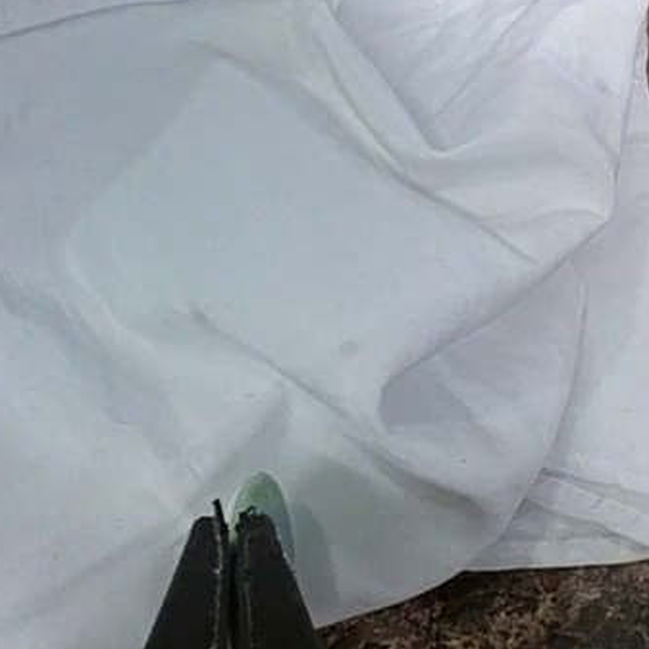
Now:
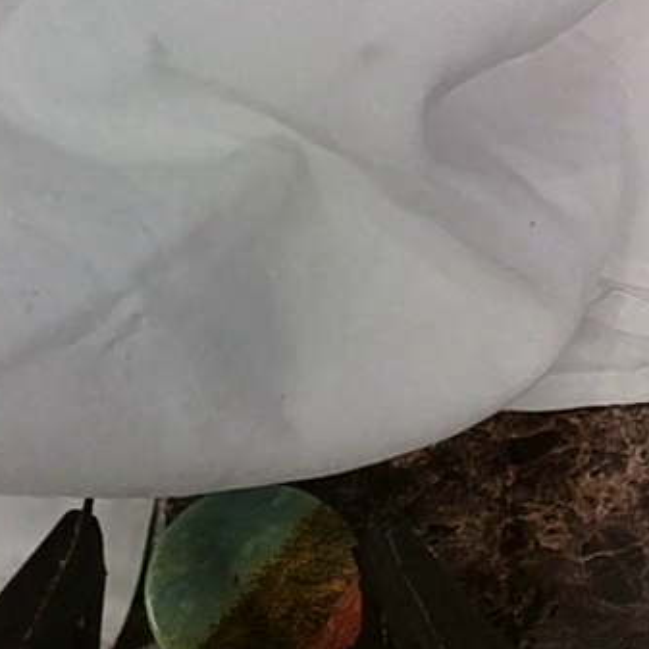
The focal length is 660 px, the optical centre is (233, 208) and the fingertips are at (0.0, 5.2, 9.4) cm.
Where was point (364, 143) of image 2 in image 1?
[334, 403]
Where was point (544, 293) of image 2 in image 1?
[470, 506]
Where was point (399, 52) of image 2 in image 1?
[370, 350]
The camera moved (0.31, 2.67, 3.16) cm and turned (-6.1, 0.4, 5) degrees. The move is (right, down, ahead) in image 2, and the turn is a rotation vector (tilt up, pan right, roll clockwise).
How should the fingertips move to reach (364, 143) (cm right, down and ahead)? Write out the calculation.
Match in image 1: (334, 403)
Lens distortion: small
Without the rotation = (334, 403) rotated by (6.1, -0.4, -5) degrees = (340, 320)
Shift in y = 320 − 143 = 177 px
Pixels from centre = 320 − 208 = 112 px
Depth = (focal length × move down − pixels from centre × move ahead) / shift = (660 × 2.67 − 112 × 3.16) / 177 = (1762.2 − 353.92) / 177 = 1408.28 / 177 = 8.0 cm
Right of the camera = (x − centre x) × depth / focal length = (364 − 233) × 8.0 / 660 = 1.6 cm
Down from the camera = (y − centre y) × depth / focal length = (143 − 208) × 8.0 / 660 = -0.8 cm
Offset = (right, down, depth) − fingertips = (1.6, -0.8, 8.0) − (0.0, 5.2, 9.4) = (1.6, -6.0, -1.4) cm
Between the fingers? no
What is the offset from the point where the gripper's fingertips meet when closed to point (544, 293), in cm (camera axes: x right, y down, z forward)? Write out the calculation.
Match in image 1: (470, 506)
Lens distortion: too large to triangulate
Depth ≈ 9.2 cm
Right of the camera ≈ 4.7 cm
Down from the camera ≈ 1.3 cm
Offset = (right, down, depth) − fingertips = (4.7, 1.3, 9.2) − (0.0, 5.2, 9.4) = (4.7, -3.9, -0.2) cm
Between the fingers? no
